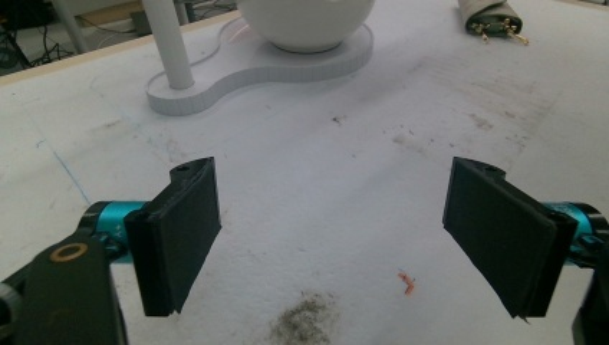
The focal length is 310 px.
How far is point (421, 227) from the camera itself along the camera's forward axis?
0.580 ft

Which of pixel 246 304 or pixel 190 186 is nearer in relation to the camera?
pixel 190 186

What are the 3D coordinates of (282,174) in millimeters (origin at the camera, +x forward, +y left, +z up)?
(207, 15, -1)

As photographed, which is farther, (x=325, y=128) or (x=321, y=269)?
(x=325, y=128)

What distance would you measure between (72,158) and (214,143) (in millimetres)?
98

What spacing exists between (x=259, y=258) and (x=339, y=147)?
0.338 ft

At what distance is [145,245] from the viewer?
69 mm

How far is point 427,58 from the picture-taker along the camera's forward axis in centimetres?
34.0

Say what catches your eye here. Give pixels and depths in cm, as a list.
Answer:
- post (167,43): 23.2 cm

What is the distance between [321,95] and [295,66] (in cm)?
3.8

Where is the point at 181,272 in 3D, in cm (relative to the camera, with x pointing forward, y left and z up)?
(7.7, 3.1, -2.5)

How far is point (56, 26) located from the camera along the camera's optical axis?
189.1 centimetres

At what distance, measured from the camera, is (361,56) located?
313 mm

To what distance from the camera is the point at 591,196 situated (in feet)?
0.641

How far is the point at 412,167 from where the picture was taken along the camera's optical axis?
0.212 m

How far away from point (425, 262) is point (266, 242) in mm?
84

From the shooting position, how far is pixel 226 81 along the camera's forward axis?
0.274 metres

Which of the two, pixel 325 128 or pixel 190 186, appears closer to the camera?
pixel 190 186
